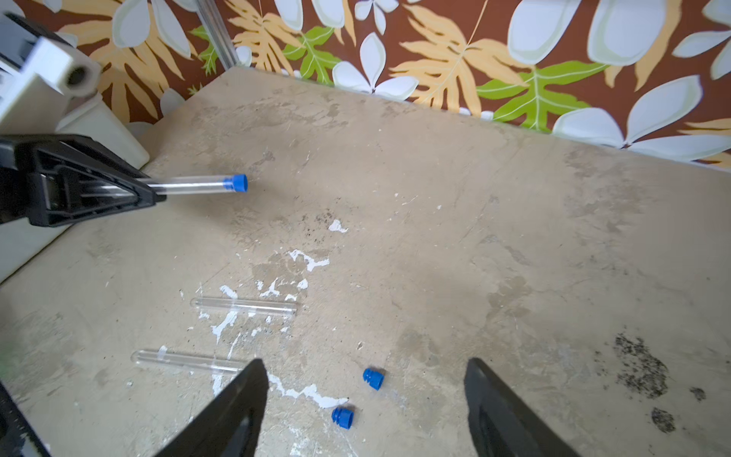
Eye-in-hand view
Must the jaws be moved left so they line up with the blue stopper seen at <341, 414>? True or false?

True

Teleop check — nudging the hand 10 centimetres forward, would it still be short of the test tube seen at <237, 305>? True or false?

True

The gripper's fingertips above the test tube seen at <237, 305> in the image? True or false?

False.

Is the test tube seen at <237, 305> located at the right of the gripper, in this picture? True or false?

False

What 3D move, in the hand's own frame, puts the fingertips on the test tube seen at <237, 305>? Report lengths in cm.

Move 17.3 centimetres to the left, 15.3 centimetres down and 20.1 centimetres forward.

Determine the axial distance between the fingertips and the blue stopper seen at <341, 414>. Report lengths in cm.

Close to 9.1 centimetres.

